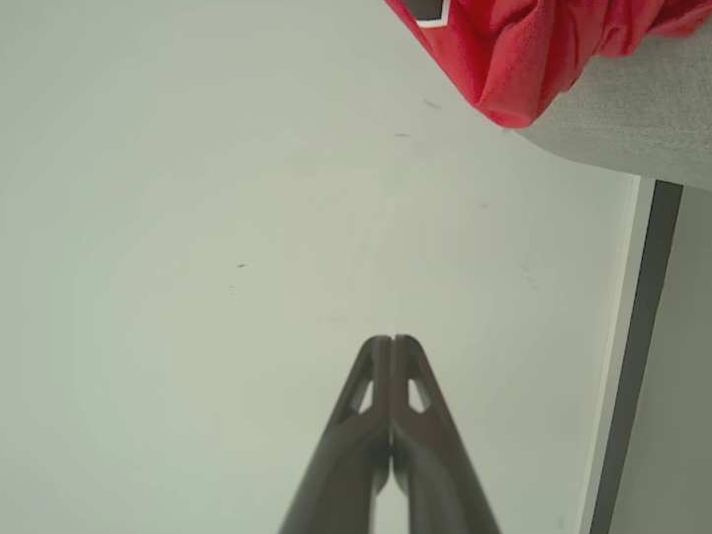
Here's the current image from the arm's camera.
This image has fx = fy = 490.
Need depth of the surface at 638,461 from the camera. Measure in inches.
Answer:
About 27 inches
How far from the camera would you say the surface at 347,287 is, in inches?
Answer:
About 25 inches
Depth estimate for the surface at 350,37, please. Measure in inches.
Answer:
About 22 inches
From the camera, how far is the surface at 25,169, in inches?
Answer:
About 23 inches
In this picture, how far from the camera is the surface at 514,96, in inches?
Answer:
About 7 inches
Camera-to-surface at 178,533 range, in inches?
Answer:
About 29 inches
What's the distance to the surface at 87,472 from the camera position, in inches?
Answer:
About 27 inches
